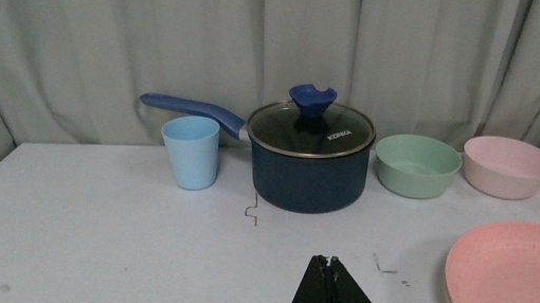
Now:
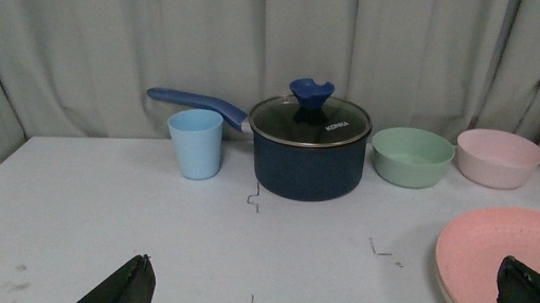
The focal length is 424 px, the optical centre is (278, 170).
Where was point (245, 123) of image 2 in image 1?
[242, 131]
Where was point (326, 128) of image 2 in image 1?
[328, 137]
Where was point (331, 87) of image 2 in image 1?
[333, 93]
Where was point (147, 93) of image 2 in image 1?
[141, 99]
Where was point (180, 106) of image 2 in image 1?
[175, 113]
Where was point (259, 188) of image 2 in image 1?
[258, 199]
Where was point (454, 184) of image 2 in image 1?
[461, 195]
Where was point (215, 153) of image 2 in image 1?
[211, 161]
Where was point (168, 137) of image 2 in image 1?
[163, 144]
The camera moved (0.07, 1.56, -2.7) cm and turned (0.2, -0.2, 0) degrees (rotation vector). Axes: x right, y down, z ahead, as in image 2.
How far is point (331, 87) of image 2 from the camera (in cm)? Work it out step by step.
In image 1: (333, 93)
Lens distortion: small
With the camera's turn undone = (333, 93) rotated by (-0.2, 0.2, 0) degrees = (334, 94)
Parallax in y = 94 - 87 = 7 px, too small to triangulate
Depth ≈ 56.2 cm
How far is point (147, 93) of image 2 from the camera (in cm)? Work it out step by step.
In image 1: (141, 99)
Lens distortion: small
With the camera's turn undone = (141, 99) rotated by (-0.2, 0.2, 0) degrees = (143, 101)
Parallax in y = 101 - 93 = 8 px, too small to triangulate
Depth ≈ 64.4 cm
